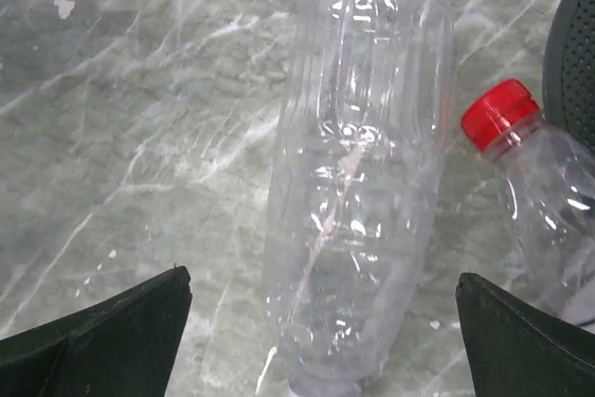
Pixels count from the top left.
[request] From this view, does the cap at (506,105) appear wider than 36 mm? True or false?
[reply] False
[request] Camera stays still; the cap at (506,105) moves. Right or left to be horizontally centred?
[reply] Left
